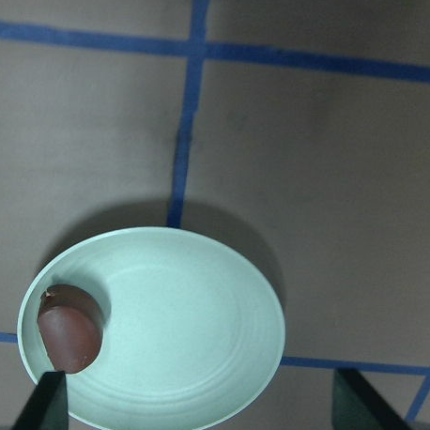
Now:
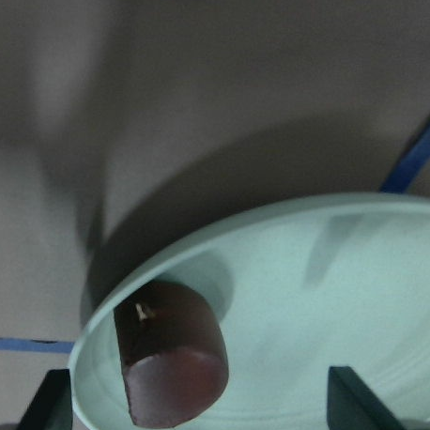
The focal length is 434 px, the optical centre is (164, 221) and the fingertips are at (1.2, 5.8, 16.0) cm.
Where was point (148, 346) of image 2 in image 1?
[50, 305]
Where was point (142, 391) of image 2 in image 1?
[48, 333]
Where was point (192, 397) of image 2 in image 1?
[78, 344]
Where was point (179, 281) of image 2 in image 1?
[76, 285]
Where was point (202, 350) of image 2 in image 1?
[82, 314]
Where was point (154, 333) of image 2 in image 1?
[54, 300]
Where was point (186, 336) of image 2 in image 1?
[73, 304]
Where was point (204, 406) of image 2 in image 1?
[87, 355]
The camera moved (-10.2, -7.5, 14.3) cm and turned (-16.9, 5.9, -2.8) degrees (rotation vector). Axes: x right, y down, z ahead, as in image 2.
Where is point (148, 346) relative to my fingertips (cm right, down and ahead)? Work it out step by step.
Same point in image 1: (50, 305)
Lens distortion: small
Corrected for the turn = (50, 305) rotated by (16.9, -5.9, 2.8) degrees = (1, 169)
Shift in y = 169 - 346 = -177 px
Pixels from centre = 169 - 221 = -52 px
Depth = (focal length * move down - pixels from centre * move ahead) / shift = (434 * (-7.5) - (-52) * 14.3) / (-177) = (-3255 - (-743.6)) / (-177) = -2511.4 / (-177) = 14.2 cm
Right of the camera = (x - centre x) * depth / focal length = (148 - 164) * 14.2 / 434 = -0.5 cm
Down from the camera = (y - centre y) * depth / focal length = (346 - 221) * 14.2 / 434 = 4.1 cm
From the fingertips = (right, down, depth) - fingertips = (-0.5, 4.1, 14.2) - (1.2, 5.8, 16.0) = (-1.7, -1.7, -1.8) cm
Between the fingers? no
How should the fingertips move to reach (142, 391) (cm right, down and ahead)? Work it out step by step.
Same point in image 1: (48, 333)
Lens distortion: small
Corrected for the turn = (48, 333) rotated by (16.9, -5.9, 2.8) degrees = (0, 197)
Shift in y = 197 - 391 = -194 px
Pixels from centre = 197 - 221 = -24 px
Depth = (focal length * move down - pixels from centre * move ahead) / shift = (434 * (-7.5) - (-24) * 14.3) / (-194) = (-3255 - (-343.2)) / (-194) = -2911.8 / (-194) = 15.0 cm
Right of the camera = (x - centre x) * depth / focal length = (142 - 164) * 15.0 / 434 = -0.8 cm
Down from the camera = (y - centre y) * depth / focal length = (391 - 221) * 15.0 / 434 = 5.9 cm
From the fingertips = (right, down, depth) - fingertips = (-0.8, 5.9, 15.0) - (1.2, 5.8, 16.0) = (-2.0, 0.1, -1.0) cm
Between the fingers? yes
